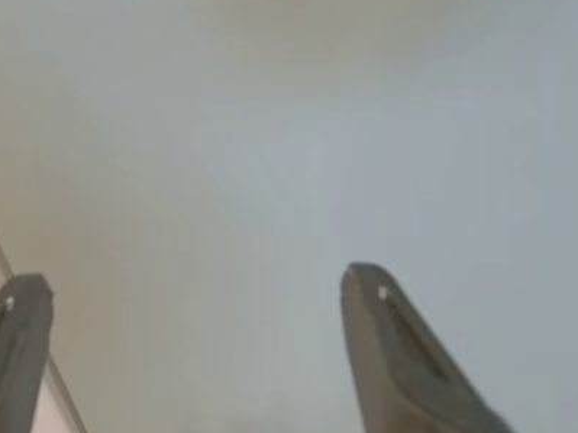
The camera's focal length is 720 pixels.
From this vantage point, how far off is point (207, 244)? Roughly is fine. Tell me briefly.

Maybe 350 millimetres.

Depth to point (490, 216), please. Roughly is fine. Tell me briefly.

Around 354 millimetres.

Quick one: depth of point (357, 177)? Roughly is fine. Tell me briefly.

Roughly 332 millimetres from the viewpoint.

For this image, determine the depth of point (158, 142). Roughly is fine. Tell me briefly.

Roughly 310 millimetres.

